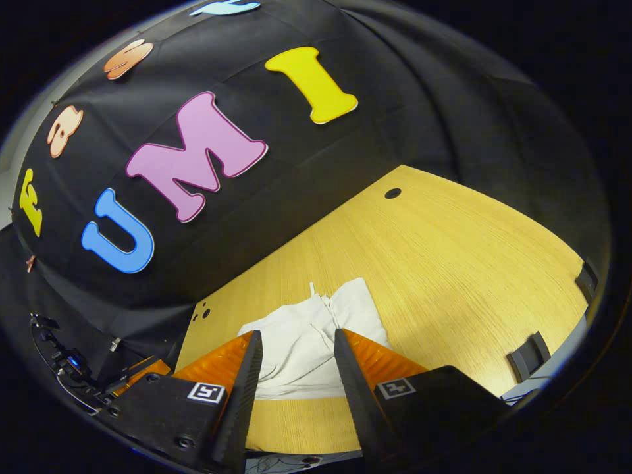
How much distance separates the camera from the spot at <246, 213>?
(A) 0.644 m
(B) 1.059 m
(A)
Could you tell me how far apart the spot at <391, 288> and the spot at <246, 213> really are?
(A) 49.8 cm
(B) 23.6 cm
(A)
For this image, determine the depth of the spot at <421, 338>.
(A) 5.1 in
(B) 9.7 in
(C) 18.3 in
(B)
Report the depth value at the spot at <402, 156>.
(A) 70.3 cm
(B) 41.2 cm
(A)
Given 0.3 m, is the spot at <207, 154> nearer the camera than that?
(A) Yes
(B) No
(B)
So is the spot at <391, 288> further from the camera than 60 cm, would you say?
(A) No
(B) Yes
(A)
